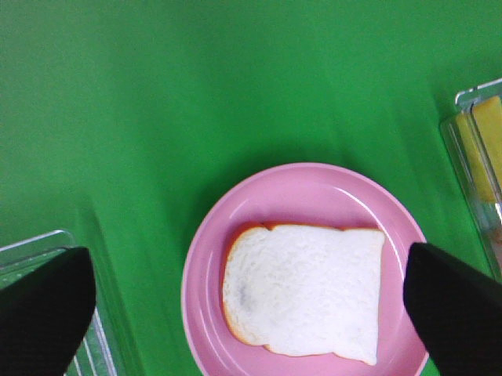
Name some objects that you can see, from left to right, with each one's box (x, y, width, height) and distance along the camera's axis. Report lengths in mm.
1. clear plastic container: [0, 230, 143, 146]; 314 mm
2. pink plate: [181, 163, 247, 213]; 338 mm
3. white bread slice: [222, 224, 162, 141]; 311 mm
4. clear plastic container: [440, 78, 62, 204]; 324 mm
5. yellow sponge: [456, 96, 46, 106]; 303 mm

